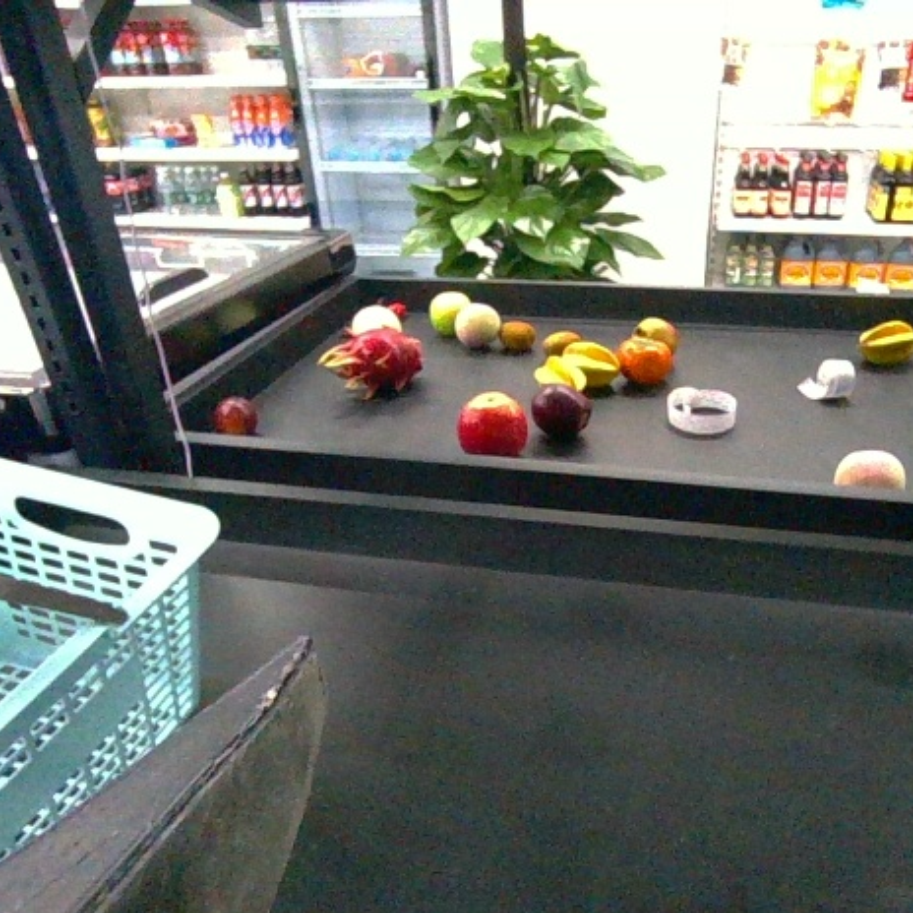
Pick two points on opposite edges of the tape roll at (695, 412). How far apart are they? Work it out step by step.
Actual size ~ 10.1 cm
Opposite edges: (668, 411), (734, 411)
Size in pixels = 734 - 668 = 66 px
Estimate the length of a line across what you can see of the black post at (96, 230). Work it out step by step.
Actual size ~ 5.1 cm
Opposite edges: (65, 240), (114, 226)
Size in pixels = sqrt((114 - 65)**2 + (240 - 226)**2) = 51 px
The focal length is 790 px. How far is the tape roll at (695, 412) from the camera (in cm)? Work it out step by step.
Distance = focal length * actual size / size in pixels = 790 * 10.1 / 66 = 120.9 cm
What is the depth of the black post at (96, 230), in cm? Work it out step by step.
Distance = focal length * actual size / size in pixels = 790 * 5.1 / 51 = 79.0 cm
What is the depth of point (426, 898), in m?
0.54
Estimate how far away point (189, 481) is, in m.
0.92
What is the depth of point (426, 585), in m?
0.84
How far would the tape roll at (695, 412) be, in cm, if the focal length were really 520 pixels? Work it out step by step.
Distance = focal length * actual size / size in pixels = 520 * 10.1 / 66 = 79.6 cm
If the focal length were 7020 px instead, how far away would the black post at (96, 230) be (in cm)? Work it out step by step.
Distance = focal length * actual size / size in pixels = 7020 * 5.1 / 51 = 702.0 cm
